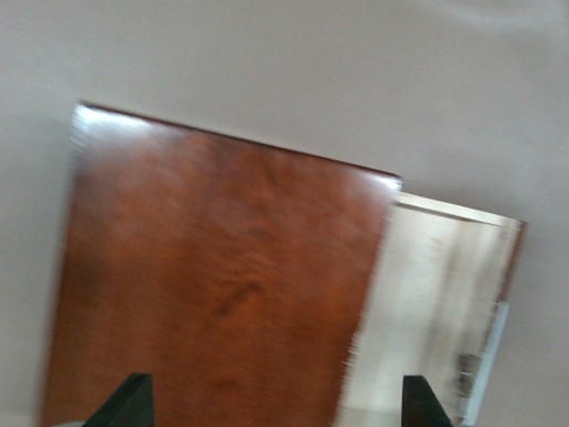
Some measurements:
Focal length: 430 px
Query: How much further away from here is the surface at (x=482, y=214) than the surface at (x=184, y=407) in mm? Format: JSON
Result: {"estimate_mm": 67}
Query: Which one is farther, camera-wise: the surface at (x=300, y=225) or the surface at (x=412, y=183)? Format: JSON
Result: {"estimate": "surface at (x=412, y=183)"}
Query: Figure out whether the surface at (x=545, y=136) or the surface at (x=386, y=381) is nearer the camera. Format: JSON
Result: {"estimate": "surface at (x=386, y=381)"}
